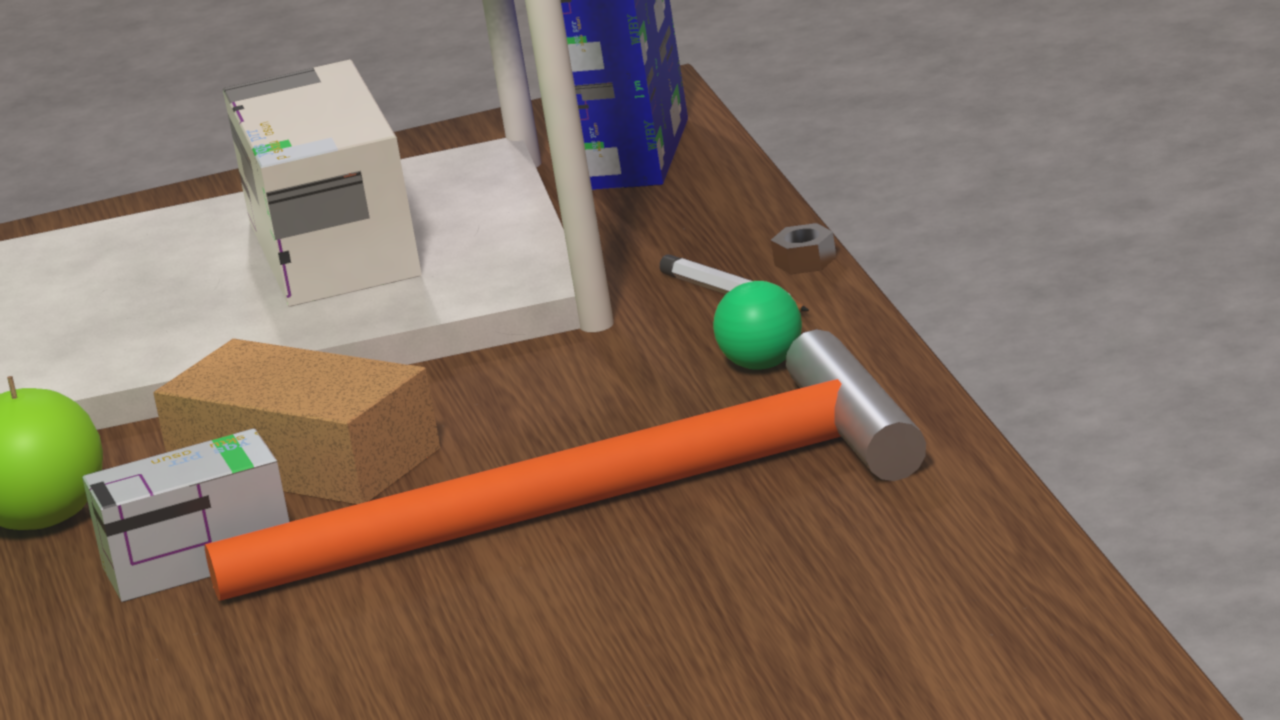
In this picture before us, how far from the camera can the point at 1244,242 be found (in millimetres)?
4035

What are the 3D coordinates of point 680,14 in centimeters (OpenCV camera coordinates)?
(4.4, -37.9, 481.3)

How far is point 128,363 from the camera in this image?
2050 millimetres

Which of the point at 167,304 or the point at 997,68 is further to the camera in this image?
the point at 997,68

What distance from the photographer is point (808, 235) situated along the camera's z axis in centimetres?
208.5

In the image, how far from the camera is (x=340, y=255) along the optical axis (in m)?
2.08

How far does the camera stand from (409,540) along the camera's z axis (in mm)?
1852

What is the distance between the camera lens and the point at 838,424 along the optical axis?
1883 mm

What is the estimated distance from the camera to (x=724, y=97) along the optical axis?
14.976 feet

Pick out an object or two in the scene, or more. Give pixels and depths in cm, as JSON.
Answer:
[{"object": "box", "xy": [307, 415], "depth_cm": 190.8}, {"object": "hammer", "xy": [590, 473], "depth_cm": 186.5}]

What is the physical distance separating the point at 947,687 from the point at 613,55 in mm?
569

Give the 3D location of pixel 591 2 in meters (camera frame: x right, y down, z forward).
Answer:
(-0.024, -0.176, 2.159)

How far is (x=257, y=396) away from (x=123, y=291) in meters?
0.22

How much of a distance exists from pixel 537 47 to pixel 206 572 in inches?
11.63

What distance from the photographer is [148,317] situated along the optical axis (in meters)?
2.10

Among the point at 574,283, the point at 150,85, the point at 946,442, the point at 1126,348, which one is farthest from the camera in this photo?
the point at 150,85

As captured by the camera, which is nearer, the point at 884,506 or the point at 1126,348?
the point at 884,506

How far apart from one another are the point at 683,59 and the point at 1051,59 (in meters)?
0.41
